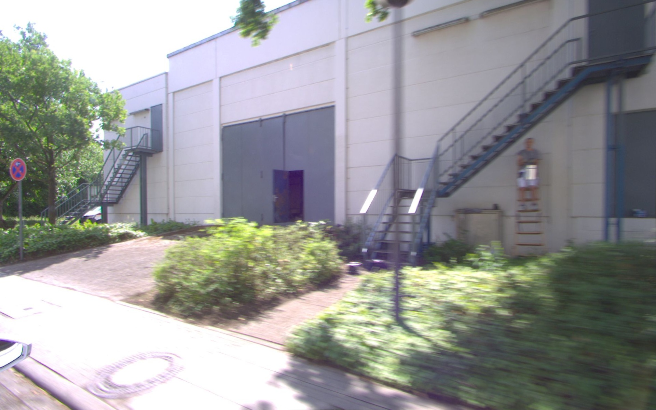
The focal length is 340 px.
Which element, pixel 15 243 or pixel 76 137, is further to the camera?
pixel 76 137

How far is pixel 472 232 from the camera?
29.4 feet

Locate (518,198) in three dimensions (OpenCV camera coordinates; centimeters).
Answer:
(477, -30, 841)

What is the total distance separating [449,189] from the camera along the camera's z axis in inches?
327

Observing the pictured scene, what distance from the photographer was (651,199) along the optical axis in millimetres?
7276

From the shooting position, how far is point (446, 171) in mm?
9534

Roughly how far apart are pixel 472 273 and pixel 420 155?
4965 mm

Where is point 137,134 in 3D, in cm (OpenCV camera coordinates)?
(-1022, -395, 1799)

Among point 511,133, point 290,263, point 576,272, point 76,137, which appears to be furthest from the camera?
point 76,137

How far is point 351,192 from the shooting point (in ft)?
36.9

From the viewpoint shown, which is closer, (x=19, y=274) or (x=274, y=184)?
(x=19, y=274)

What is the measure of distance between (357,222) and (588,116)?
656 cm

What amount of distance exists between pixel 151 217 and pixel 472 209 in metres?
15.6

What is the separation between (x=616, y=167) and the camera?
7.60m

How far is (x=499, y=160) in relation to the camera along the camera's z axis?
29.1 ft

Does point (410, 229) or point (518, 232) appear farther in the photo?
point (410, 229)

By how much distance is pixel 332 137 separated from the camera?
38.3 feet

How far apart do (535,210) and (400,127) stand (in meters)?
6.21

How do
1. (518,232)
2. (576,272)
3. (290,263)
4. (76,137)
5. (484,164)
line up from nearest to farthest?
(576,272), (290,263), (518,232), (484,164), (76,137)

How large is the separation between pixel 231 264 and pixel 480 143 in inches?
241

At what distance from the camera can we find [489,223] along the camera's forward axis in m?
8.76

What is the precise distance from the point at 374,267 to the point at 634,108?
6557 mm

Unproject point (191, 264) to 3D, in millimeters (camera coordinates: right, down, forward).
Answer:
(-2196, 817, 5364)
